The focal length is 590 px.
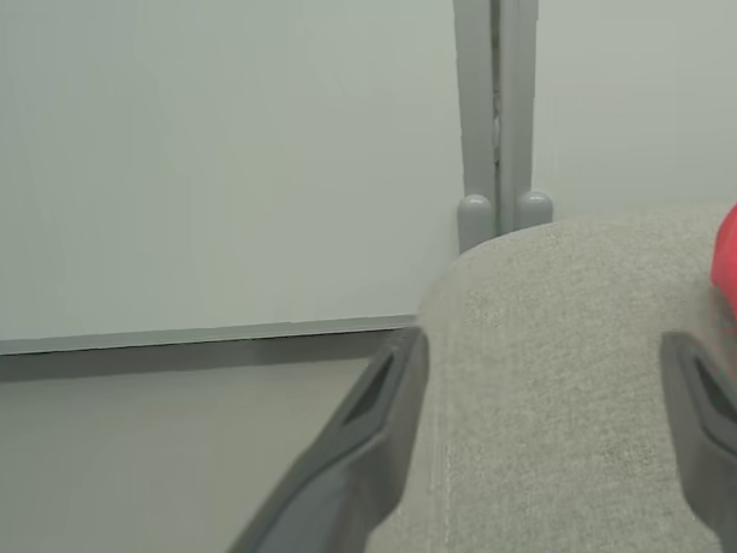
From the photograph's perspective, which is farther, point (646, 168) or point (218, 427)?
point (218, 427)

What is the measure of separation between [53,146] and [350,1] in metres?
0.33

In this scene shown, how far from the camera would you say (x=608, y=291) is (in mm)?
276

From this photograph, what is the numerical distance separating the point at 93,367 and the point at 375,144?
50.5 centimetres

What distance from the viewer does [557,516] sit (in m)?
0.19

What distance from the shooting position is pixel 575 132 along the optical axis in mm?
593

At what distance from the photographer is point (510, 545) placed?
0.19m

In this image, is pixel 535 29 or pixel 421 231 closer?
pixel 535 29

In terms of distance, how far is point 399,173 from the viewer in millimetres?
644

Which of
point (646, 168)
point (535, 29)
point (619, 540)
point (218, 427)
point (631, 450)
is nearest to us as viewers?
point (619, 540)

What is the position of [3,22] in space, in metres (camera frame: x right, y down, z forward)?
(-0.313, -0.223, 0.606)

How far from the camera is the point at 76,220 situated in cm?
71.1

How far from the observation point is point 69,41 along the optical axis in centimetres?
60.9

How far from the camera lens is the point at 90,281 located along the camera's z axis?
0.75 m

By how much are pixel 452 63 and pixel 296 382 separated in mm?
435

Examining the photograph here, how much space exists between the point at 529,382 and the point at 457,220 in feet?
1.40

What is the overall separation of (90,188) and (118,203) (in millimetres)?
28

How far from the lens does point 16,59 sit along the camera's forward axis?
24.53 inches

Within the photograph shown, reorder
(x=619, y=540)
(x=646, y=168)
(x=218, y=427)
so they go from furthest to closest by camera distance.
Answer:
1. (x=218, y=427)
2. (x=646, y=168)
3. (x=619, y=540)

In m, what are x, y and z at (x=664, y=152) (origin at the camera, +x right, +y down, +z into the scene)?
(0.316, -0.137, 0.589)

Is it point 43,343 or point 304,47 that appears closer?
point 304,47

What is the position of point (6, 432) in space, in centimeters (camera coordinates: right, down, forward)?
(-41.4, 18.4, 79.6)

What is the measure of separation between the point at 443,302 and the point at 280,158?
1.162 feet
